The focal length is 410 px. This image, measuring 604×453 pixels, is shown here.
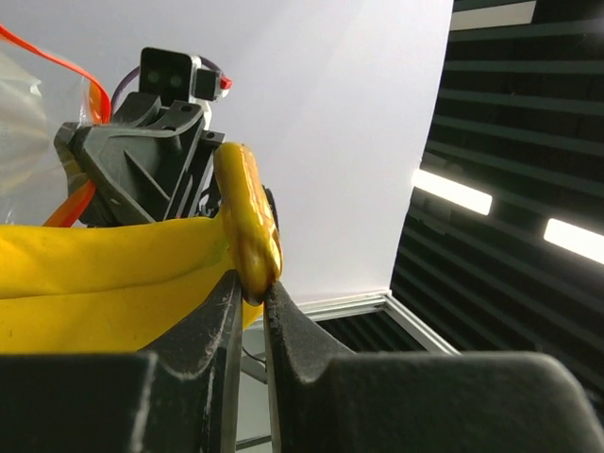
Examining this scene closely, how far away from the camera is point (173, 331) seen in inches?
3.52

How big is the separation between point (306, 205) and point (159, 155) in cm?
65.0

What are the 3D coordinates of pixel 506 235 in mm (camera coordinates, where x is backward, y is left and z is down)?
(-2293, -1081, 48)

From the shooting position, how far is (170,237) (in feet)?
0.56

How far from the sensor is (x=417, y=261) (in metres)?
2.77

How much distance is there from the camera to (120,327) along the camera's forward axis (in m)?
0.16

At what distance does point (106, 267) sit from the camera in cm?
16.5

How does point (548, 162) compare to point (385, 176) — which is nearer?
point (385, 176)

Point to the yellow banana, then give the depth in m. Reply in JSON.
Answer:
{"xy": [26, 283], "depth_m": 0.154}

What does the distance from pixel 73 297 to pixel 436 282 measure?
8.948 ft

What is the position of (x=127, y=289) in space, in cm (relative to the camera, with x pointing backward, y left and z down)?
(-16.3, 7.3, 2.6)

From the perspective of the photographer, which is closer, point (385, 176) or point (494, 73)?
point (385, 176)

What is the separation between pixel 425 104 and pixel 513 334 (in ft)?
5.97

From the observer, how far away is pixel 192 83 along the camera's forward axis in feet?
0.99

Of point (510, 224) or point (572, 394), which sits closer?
point (572, 394)

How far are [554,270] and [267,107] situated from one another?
187.4cm

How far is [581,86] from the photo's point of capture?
1.91 m

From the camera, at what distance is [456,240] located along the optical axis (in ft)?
8.51
